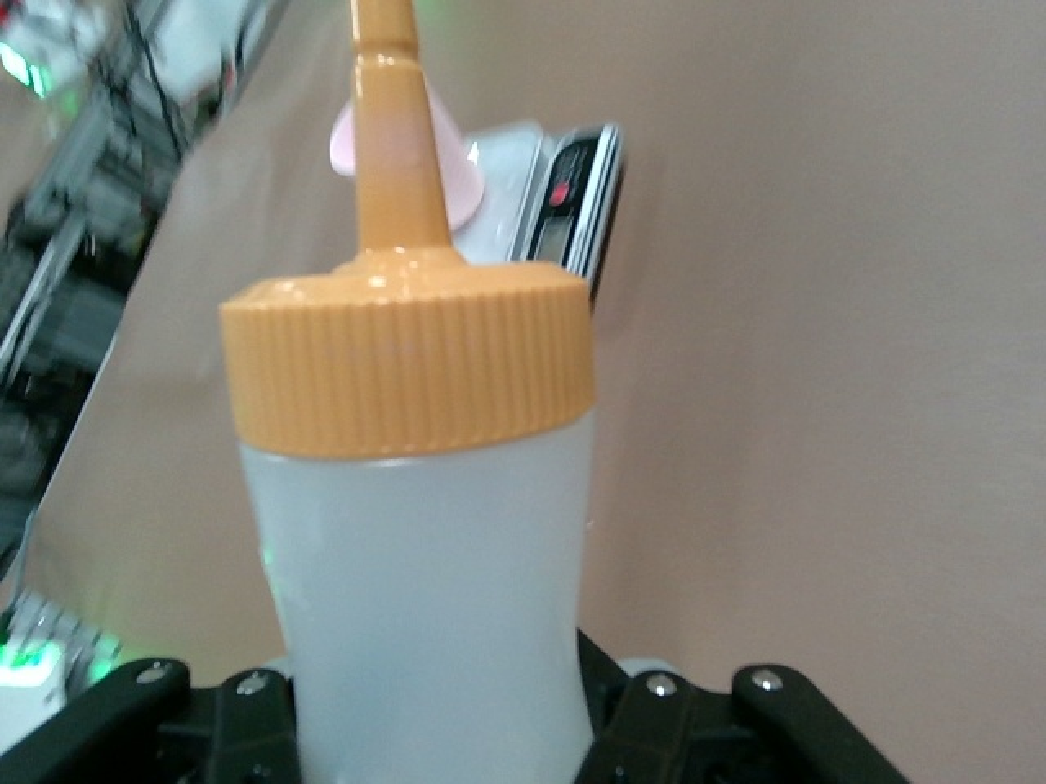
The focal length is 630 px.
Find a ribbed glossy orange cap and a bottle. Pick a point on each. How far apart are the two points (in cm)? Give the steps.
Ribbed glossy orange cap: at (409, 351), depth ≈ 8.4 cm
Bottle: at (412, 387), depth ≈ 8.5 cm
Difference in the image plane ≈ 0.5 cm
Depth difference = 8.5 - 8.4 = 0.1 cm
Distance = sqrt(difference in the image plane^2 + depth difference^2) = sqrt(0.5^2 + 0.1^2) = 0.5 cm
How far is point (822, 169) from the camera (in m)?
0.359
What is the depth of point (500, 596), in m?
0.099
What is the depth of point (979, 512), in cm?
26.5
